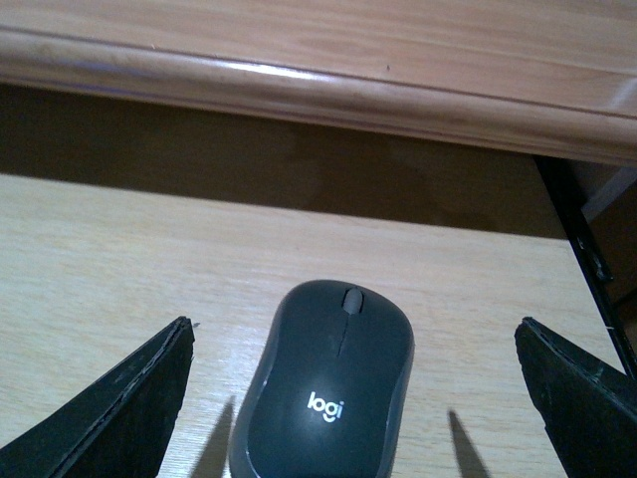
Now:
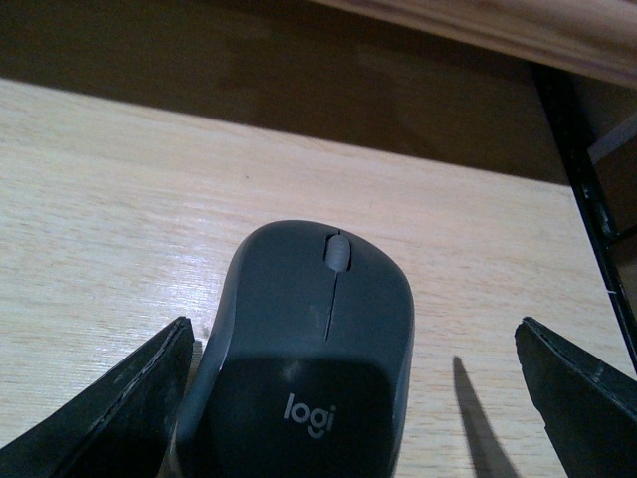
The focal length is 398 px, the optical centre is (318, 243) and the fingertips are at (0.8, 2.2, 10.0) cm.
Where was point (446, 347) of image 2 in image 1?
[459, 373]
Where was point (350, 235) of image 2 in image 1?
[364, 289]
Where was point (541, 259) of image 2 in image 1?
[542, 302]
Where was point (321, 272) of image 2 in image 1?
[339, 314]
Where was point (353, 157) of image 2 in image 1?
[379, 229]
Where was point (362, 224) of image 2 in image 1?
[387, 279]
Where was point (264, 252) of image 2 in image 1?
[299, 302]
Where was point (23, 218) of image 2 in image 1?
[145, 284]
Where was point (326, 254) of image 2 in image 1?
[344, 302]
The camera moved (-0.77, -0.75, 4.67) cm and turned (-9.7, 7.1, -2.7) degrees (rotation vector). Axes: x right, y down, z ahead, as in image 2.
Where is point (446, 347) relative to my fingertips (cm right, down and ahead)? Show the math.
Match in image 1: (459, 373)
Lens distortion: small
With the camera's turn undone = (459, 373) rotated by (9.7, -7.1, 2.7) degrees = (397, 303)
Parallax in x = 397 - 446 = -49 px
Pixels from centre = 397 - 318 = 79 px
Depth = (focal length * move right - pixels from centre * move ahead) / parallax = (398 * (-0.77) - 79 * 4.67) / (-49) = (-306.46 - 368.93) / (-49) = -675.39 / (-49) = 13.8 cm
Right of the camera = (x - centre x) * depth / focal length = (446 - 318) * 13.8 / 398 = 4.4 cm
Down from the camera = (y - centre y) * depth / focal length = (347 - 243) * 13.8 / 398 = 3.6 cm
From the fingertips = (right, down, depth) - fingertips = (4.4, 3.6, 13.8) - (0.8, 2.2, 10.0) = (3.6, 1.4, 3.8) cm
Is that point where the fingertips would close? no
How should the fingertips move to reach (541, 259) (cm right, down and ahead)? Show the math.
Match in image 1: (542, 302)
Lens distortion: small
With the camera's turn undone = (542, 302) rotated by (9.7, -7.1, 2.7) degrees = (478, 241)
Parallax in x = 478 - 541 = -63 px
Pixels from centre = 478 - 318 = 160 px
Depth = (focal length * move right - pixels from centre * move ahead) / parallax = (398 * (-0.77) - 160 * 4.67) / (-63) = (-306.46 - 747.2) / (-63) = -1053.66 / (-63) = 16.7 cm
Right of the camera = (x - centre x) * depth / focal length = (541 - 318) * 16.7 / 398 = 9.4 cm
Down from the camera = (y - centre y) * depth / focal length = (259 - 243) * 16.7 / 398 = 0.7 cm
From the fingertips = (right, down, depth) - fingertips = (9.4, 0.7, 16.7) - (0.8, 2.2, 10.0) = (8.6, -1.5, 6.7) cm
Is that point where the fingertips would close? no
